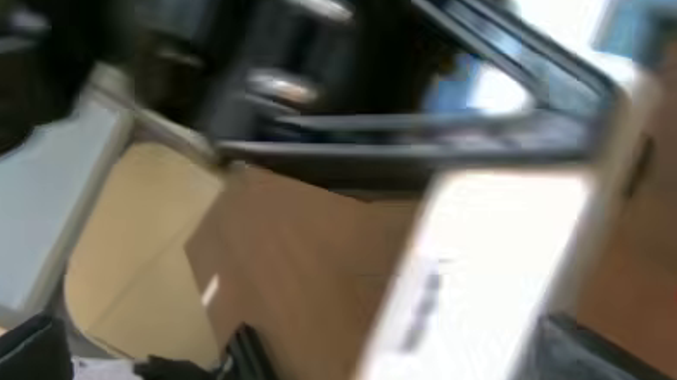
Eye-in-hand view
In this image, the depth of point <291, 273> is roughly 0.675 meters.
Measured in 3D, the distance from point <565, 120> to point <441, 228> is 0.037 meters.
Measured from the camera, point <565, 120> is 0.108 meters away.
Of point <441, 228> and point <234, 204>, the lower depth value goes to point <441, 228>.
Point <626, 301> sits 0.358 meters from the camera.
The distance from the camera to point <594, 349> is 0.087 meters.
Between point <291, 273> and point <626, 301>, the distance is 0.392 meters.
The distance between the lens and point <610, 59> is 0.119 meters.
